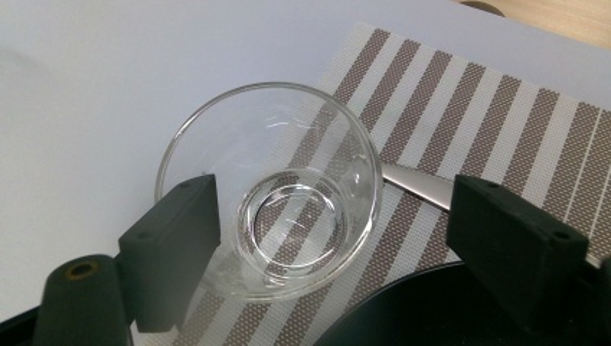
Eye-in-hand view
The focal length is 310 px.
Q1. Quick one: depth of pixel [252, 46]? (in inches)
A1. 9.0 in, roughly.

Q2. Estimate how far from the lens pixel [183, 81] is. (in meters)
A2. Maybe 0.223 m.

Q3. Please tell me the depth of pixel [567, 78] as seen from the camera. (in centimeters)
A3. 19.7 cm.

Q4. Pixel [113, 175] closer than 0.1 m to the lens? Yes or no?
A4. no

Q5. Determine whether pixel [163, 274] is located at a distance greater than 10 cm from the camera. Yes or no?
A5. no

